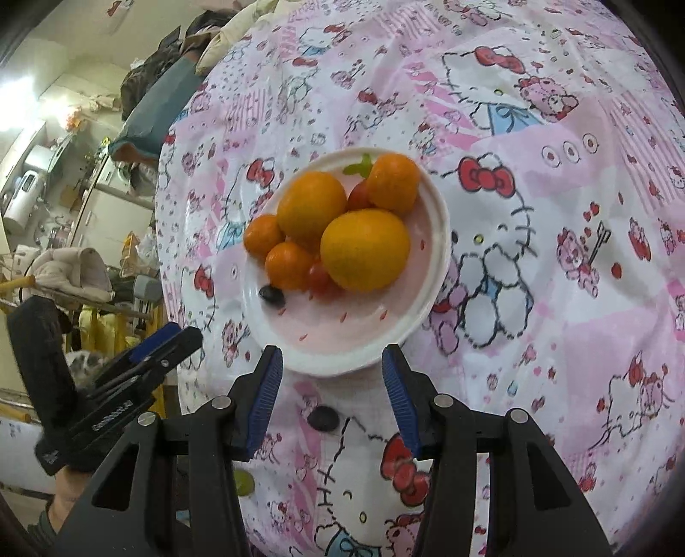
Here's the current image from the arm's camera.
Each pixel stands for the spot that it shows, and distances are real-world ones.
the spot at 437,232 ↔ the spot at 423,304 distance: 49 mm
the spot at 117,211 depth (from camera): 1831 mm
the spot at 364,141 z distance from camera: 232 mm
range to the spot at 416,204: 181 mm
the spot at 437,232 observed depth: 161 mm
